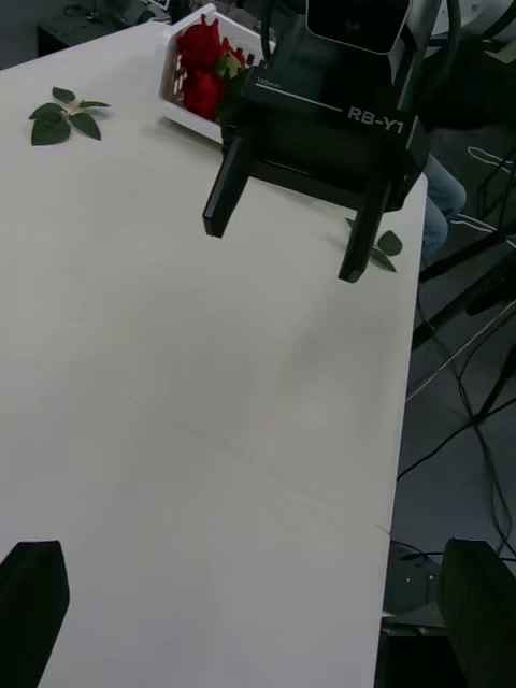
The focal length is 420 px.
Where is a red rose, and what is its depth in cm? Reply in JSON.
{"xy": [203, 46], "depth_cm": 66.6}
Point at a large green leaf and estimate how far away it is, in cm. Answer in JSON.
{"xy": [85, 123], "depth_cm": 62.0}
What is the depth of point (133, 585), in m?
0.32
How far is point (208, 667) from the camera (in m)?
0.30
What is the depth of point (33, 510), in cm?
32.0
